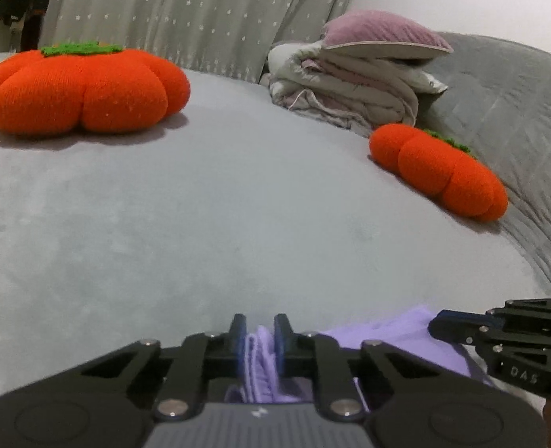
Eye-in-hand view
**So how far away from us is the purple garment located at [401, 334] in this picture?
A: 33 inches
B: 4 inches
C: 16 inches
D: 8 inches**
D

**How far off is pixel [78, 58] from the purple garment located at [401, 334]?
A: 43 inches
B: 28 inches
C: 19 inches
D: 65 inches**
C

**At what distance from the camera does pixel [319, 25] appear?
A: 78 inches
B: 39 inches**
A

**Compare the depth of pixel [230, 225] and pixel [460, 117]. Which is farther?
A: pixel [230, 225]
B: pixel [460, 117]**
B

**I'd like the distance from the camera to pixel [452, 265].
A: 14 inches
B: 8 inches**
A

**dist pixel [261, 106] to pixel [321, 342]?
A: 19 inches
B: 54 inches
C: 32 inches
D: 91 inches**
C

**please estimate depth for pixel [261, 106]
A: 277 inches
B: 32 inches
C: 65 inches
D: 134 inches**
B

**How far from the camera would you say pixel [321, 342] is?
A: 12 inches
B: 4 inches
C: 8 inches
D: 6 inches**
B

